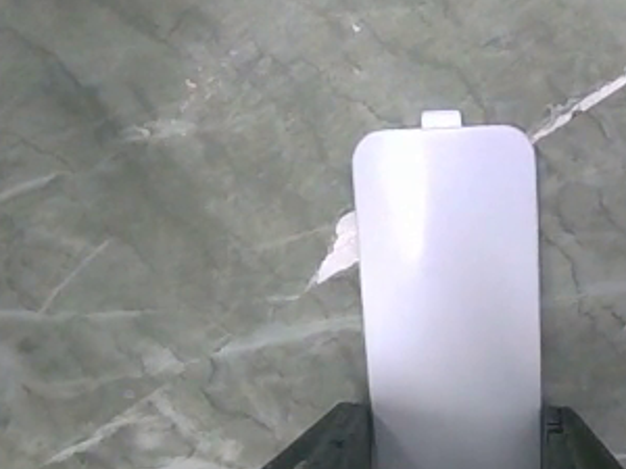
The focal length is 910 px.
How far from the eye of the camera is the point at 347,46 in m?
0.136

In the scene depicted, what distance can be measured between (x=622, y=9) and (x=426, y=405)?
0.068m

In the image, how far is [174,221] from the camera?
14.9 cm

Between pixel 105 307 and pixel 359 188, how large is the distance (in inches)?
1.86

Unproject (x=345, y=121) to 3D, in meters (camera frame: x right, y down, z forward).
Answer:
(0.005, -0.017, 0.139)

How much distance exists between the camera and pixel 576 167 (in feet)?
0.440

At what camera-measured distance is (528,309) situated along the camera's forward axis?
0.455 feet

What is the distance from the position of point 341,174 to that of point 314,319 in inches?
0.97

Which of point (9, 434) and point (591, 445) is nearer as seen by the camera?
point (591, 445)

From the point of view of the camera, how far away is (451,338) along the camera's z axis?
141 mm

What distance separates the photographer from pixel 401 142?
137mm

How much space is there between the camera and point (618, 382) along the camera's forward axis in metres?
0.142

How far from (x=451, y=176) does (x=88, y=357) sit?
2.69 inches

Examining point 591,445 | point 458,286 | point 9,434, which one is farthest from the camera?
point 9,434

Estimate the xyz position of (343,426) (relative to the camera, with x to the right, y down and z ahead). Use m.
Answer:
(0.005, 0.027, 0.129)

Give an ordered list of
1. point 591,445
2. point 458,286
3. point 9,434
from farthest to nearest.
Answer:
1. point 9,434
2. point 458,286
3. point 591,445

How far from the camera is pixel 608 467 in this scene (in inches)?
4.08

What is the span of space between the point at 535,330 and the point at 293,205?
0.140ft

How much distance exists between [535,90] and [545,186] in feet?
0.048

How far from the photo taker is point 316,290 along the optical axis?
5.81 inches

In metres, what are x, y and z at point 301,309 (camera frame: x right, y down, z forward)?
(-0.001, 0.012, 0.149)

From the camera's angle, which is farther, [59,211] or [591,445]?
[59,211]

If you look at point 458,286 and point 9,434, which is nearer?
point 458,286
